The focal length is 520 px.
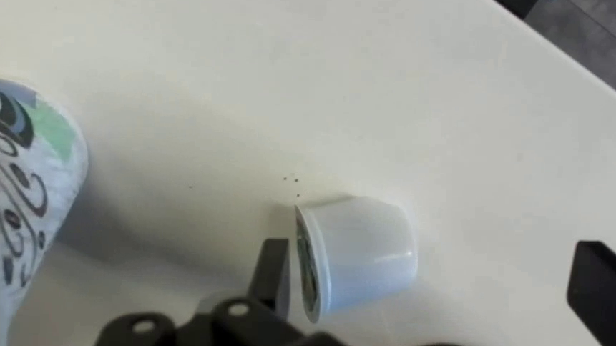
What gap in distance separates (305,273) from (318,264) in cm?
3.0

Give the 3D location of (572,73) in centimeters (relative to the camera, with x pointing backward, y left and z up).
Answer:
(-22.5, -11.4, 4.3)

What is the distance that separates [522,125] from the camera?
232 mm

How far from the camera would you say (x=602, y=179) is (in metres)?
0.24

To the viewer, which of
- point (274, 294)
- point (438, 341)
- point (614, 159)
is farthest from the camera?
point (438, 341)

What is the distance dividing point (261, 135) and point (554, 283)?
0.549ft

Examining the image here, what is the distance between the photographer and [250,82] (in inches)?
8.66

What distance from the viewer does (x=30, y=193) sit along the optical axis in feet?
0.51

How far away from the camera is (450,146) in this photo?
23.4 centimetres

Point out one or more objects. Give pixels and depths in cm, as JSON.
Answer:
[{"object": "small white pod", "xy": [366, 254], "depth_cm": 21.0}]

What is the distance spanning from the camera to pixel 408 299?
0.855 ft

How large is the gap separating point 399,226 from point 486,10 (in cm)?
9.7

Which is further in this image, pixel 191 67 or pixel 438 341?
pixel 438 341

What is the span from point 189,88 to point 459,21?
11.4 cm

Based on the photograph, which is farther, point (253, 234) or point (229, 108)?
point (253, 234)

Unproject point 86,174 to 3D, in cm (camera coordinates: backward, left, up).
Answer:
(-22.8, 9.4, -0.1)

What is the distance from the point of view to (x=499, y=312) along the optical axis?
267 millimetres

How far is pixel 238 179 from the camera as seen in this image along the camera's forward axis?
0.23 metres
